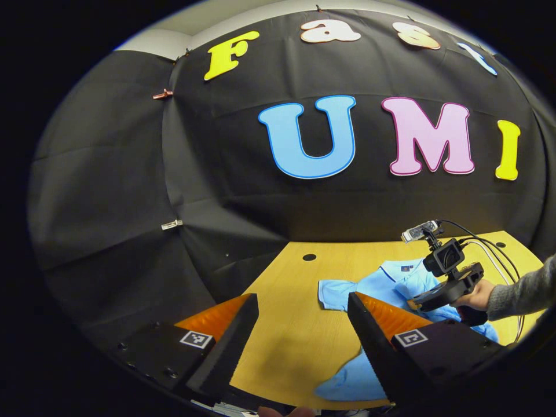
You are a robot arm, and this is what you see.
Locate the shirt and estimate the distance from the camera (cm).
(378, 286), 43.2cm
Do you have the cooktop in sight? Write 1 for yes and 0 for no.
0
